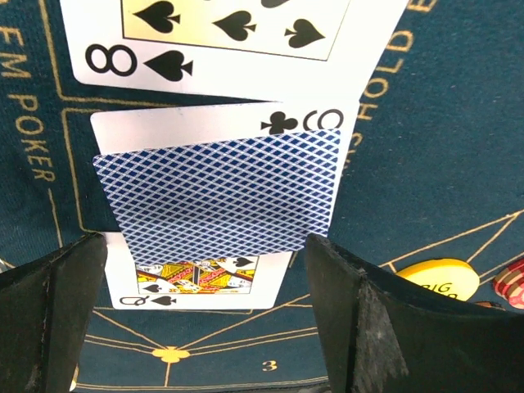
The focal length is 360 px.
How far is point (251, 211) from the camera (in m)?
0.146
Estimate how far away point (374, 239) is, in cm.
16.4
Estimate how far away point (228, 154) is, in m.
0.126
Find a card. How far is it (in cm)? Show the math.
Location: (258, 49)
Edge pixels: (69, 50), (382, 50)
Apparent size = 382 - 69 = 313 px
Actual size ~ 8.9 cm
Distance = focal length * actual size / apparent size = 360 * 8.9 / 313 = 10.2 cm
